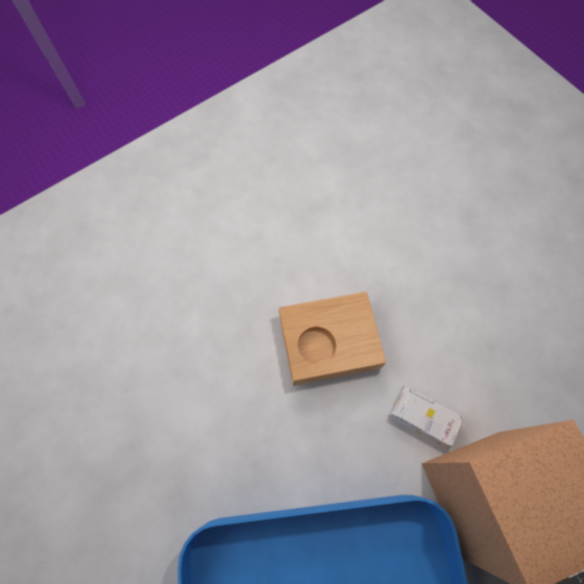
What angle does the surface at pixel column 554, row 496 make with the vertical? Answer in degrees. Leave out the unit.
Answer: 90
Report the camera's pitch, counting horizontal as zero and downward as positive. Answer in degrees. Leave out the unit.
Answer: 69
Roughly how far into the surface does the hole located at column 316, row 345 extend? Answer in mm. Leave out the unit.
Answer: 13
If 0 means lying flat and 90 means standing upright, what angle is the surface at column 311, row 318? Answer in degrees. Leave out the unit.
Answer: 0
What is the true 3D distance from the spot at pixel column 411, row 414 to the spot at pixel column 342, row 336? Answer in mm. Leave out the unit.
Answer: 121
